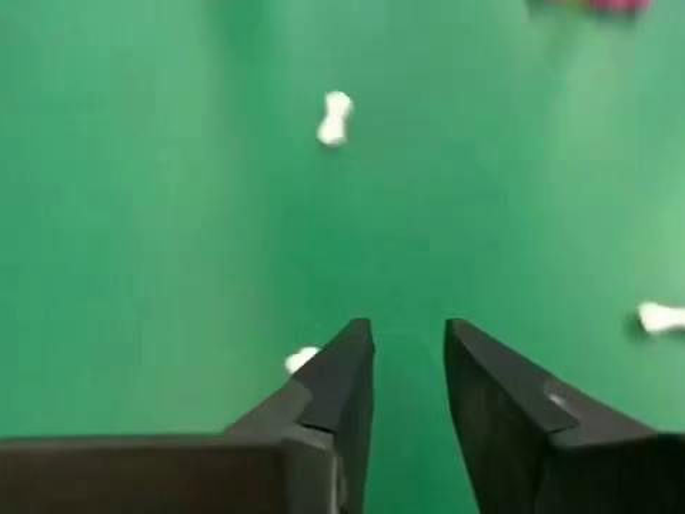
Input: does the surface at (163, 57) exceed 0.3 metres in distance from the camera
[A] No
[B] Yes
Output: A
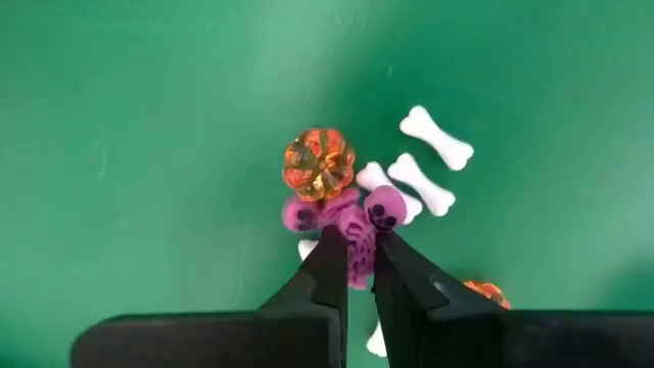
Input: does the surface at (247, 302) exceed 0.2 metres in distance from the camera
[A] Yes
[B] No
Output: B
